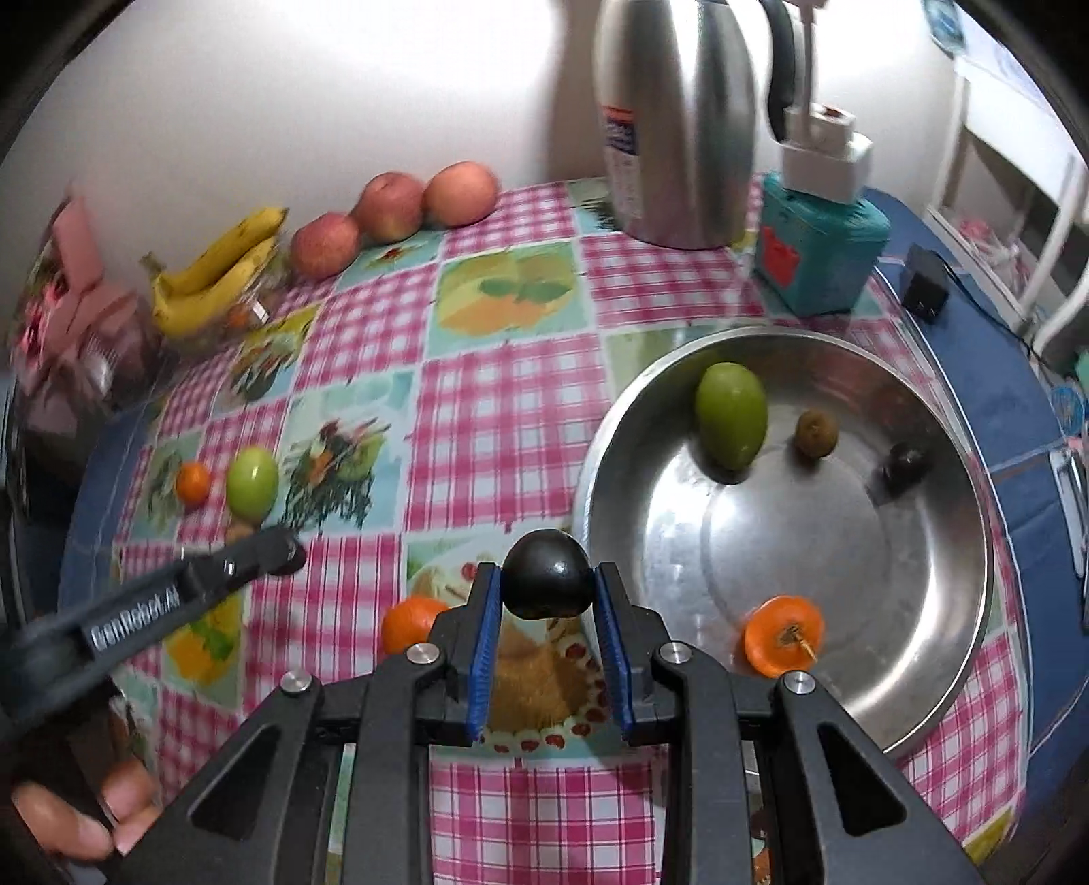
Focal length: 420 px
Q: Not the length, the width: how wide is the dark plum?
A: 2.6 centimeters
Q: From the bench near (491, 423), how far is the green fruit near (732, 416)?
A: 13.5 centimeters
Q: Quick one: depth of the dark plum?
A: 11.0 centimeters
